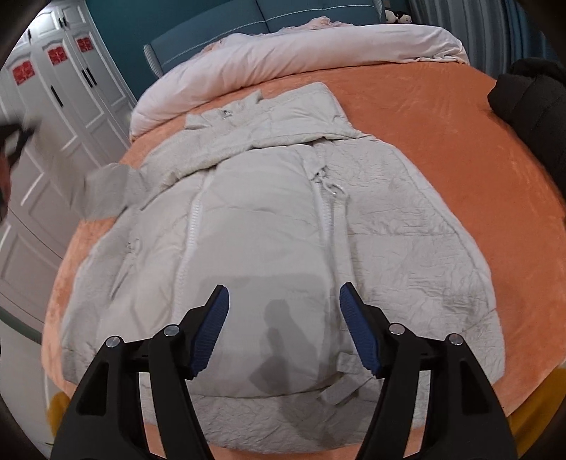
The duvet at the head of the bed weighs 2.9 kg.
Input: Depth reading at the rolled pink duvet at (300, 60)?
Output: around 0.609 m
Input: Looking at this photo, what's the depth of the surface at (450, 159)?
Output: around 0.217 m
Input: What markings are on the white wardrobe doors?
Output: The white wardrobe doors have red decorations stuck on them near the top.
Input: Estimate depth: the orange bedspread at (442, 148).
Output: around 0.233 m
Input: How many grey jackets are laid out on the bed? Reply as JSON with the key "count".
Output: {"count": 1}
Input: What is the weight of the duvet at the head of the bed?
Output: The duvet at the head of the bed weighs 2.9 kg.
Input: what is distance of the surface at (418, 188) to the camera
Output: around 0.188 m
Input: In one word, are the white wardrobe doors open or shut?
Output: Shut
